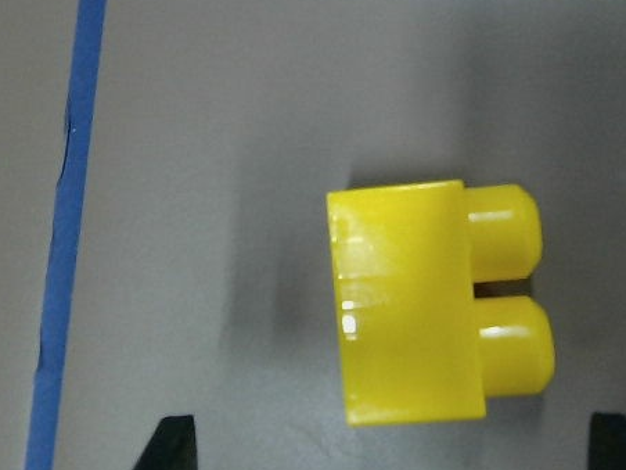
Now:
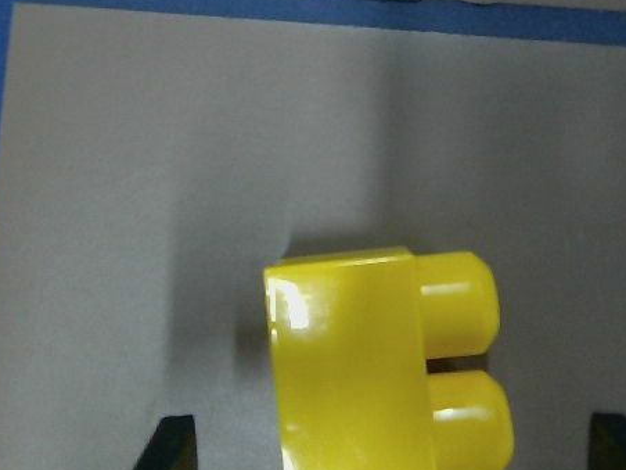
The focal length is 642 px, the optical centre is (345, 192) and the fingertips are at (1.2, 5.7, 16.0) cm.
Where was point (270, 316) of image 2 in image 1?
[332, 238]
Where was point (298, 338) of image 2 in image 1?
[356, 259]
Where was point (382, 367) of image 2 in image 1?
[432, 285]
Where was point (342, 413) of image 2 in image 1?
[395, 328]
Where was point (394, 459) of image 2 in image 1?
[442, 370]
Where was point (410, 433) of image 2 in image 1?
[458, 347]
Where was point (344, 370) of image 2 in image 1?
[397, 288]
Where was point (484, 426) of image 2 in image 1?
[526, 344]
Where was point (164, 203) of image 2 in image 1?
[237, 146]
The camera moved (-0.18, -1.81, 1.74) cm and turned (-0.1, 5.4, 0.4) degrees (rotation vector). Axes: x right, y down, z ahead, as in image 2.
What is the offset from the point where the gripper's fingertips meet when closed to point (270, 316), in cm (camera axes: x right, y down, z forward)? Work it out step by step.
Same point in image 1: (332, 238)
Lens distortion: small
Corrected for the turn = (332, 238) rotated by (0.1, -5.4, -0.4) degrees = (271, 237)
Shift in y = 237 − 316 = -79 px
Pixels from centre = 237 − 192 = 45 px
Depth = (focal length × move down − pixels from centre × move ahead) / shift = (642 × (-1.81) − 45 × 1.74) / (-79) = (-1162.02 − 78.3) / (-79) = -1240.32 / (-79) = 15.7 cm
Right of the camera = (x − centre x) × depth / focal length = (270 − 345) × 15.7 / 642 = -1.8 cm
Down from the camera = (y − centre y) × depth / focal length = (316 − 192) × 15.7 / 642 = 3.0 cm
From the fingertips = (right, down, depth) − fingertips = (-1.8, 3.0, 15.7) − (1.2, 5.7, 16.0) = (-3.0, -2.7, -0.3) cm
Between the fingers? no
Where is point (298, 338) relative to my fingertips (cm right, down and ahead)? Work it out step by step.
Same point in image 1: (356, 259)
Lens distortion: small
Corrected for the turn = (356, 259) rotated by (0.1, -5.4, -0.4) degrees = (296, 258)
Shift in y = 258 − 338 = -80 px
Pixels from centre = 258 − 192 = 66 px
Depth = (focal length × move down − pixels from centre × move ahead) / shift = (642 × (-1.81) − 66 × 1.74) / (-80) = (-1162.02 − 114.84) / (-80) = -1276.86 / (-80) = 16.0 cm
Right of the camera = (x − centre x) × depth / focal length = (298 − 345) × 16.0 / 642 = -1.2 cm
Down from the camera = (y − centre y) × depth / focal length = (338 − 192) × 16.0 / 642 = 3.6 cm
From the fingertips = (right, down, depth) − fingertips = (-1.2, 3.6, 16.0) − (1.2, 5.7, 16.0) = (-2.4, -2.1, 0.0) cm
Between the fingers? no
